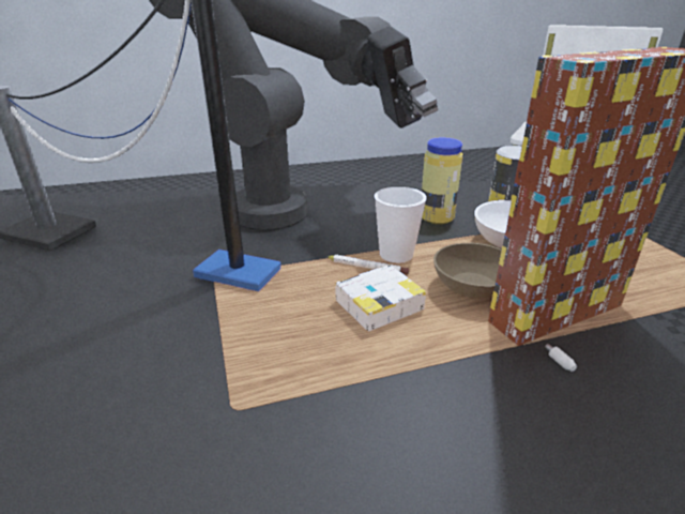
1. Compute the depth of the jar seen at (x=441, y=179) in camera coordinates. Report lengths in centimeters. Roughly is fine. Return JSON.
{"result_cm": 78}
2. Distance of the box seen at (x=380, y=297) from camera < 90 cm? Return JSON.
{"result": true}
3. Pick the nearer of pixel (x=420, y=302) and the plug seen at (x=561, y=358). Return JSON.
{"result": "plug seen at (x=561, y=358)"}
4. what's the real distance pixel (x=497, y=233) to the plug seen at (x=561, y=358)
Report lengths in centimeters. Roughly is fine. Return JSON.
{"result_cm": 24}
